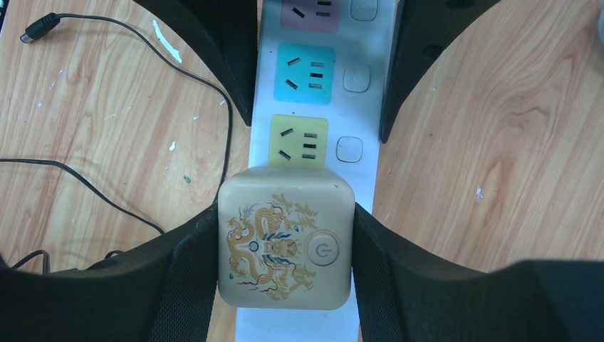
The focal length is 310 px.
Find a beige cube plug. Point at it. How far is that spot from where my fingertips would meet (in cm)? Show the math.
Where the fingertips would meet: at (287, 209), depth: about 14.9 cm
Beige cube plug: at (285, 206), depth: about 12.1 cm
Ahead = object depth - fingertip depth = 12.1 - 14.9 = -2.8 cm
Right of the fingertips: about 0.1 cm
Down from the fingertips: about -0.5 cm
Distance = sqrt(ahead^2 + right^2 + down^2) = sqrt((-2.8)^2 + 0.1^2 + (-0.5)^2) = 2.8 cm
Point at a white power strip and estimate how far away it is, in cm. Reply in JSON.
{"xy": [355, 21], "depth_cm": 17.7}
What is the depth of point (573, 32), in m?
0.206
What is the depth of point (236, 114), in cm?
21.3
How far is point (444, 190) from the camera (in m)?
0.216
